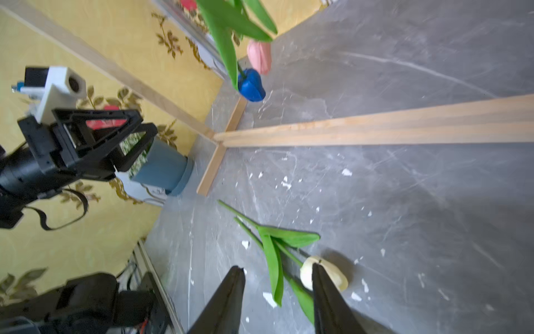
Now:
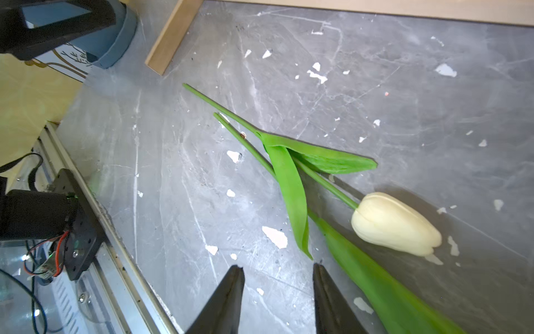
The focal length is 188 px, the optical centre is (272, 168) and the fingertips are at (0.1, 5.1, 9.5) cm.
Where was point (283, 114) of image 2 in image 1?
[270, 211]
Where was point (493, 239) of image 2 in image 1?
[384, 276]
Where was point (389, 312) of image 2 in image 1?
out of view
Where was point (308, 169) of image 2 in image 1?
[282, 247]
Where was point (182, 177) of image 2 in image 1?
[217, 265]
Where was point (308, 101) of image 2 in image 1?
[282, 201]
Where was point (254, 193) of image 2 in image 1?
[257, 269]
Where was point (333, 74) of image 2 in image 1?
[294, 182]
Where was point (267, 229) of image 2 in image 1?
[265, 294]
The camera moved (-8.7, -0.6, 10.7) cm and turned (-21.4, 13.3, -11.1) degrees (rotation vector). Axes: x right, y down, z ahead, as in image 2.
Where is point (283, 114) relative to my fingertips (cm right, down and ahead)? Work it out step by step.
In image 1: (270, 211)
Lens distortion: small
Without the rotation = (270, 211) rotated by (21.4, -13.3, 11.1) degrees = (224, 135)
Disparity in x = 224 - 283 = -59 px
Pixels from centre = 224 - 272 = -48 px
Depth = (focal length * move right - pixels from centre * move ahead) / disparity = (188 * (-8.7) - (-48) * 10.7) / (-59) = (-1635.6 - (-513.6)) / (-59) = -1122 / (-59) = 19.0 cm
Right of the camera: about 1.2 cm
Down from the camera: about -5.0 cm
Offset = (right, down, depth) - fingertips = (1.2, -5.0, 19.0) - (0.1, 5.1, 9.5) = (1.1, -10.1, 9.5) cm
If I closed now, would that point be between the fingertips? no
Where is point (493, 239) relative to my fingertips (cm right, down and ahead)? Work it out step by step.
In image 1: (384, 276)
Lens distortion: small
Without the rotation = (384, 276) rotated by (21.4, -13.3, 11.1) degrees = (309, 202)
Disparity in x = 309 - 493 = -184 px
Pixels from centre = 309 - 272 = 37 px
Depth = (focal length * move right - pixels from centre * move ahead) / disparity = (188 * (-8.7) - 37 * 10.7) / (-184) = (-1635.6 - 395.9) / (-184) = -2031.5 / (-184) = 11.0 cm
Right of the camera: about 13.0 cm
Down from the camera: about 4.0 cm
Offset = (right, down, depth) - fingertips = (13.0, 4.0, 11.0) - (0.1, 5.1, 9.5) = (12.9, -1.1, 1.5) cm
If I closed now, would that point be between the fingertips? no
